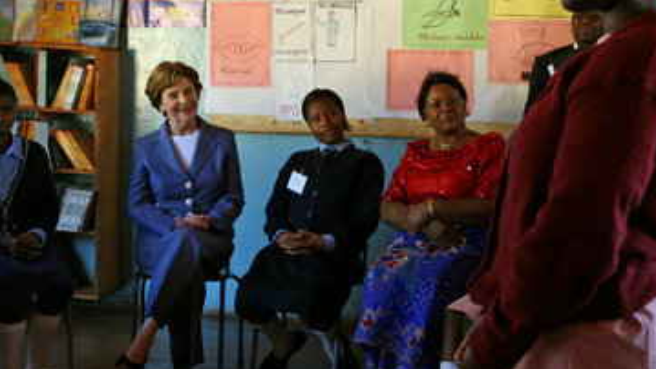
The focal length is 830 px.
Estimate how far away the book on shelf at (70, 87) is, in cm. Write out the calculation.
Edge pixels: (73, 57), (73, 110)
Physical span ≈ 29.7 cm
Apparent span = 110 - 57 = 53 px
Distance = focal length · physical span / apparent span = 830 · 29.7 / 53 = 465.1 cm
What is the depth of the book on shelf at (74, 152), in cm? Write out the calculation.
Edge pixels: (80, 129), (80, 172)
Physical span ≈ 24.0 cm
Apparent span = 172 - 129 = 43 px
Distance = focal length · physical span / apparent span = 830 · 24.0 / 43 = 463.3 cm
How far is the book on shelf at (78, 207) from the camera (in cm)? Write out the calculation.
Edge pixels: (80, 187), (72, 233)
Physical span ≈ 26.1 cm
Apparent span = √((80 - 72)² + (233 - 187)²) = 47 px
Distance = focal length · physical span / apparent span = 830 · 26.1 / 47 = 460.9 cm
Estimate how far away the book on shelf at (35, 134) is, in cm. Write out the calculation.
Edge pixels: (17, 123), (49, 145)
Physical span ≈ 21.5 cm
Apparent span = √((49 - 17)² + (145 - 123)²) = 39 px
Distance = focal length · physical span / apparent span = 830 · 21.5 / 39 = 457.6 cm
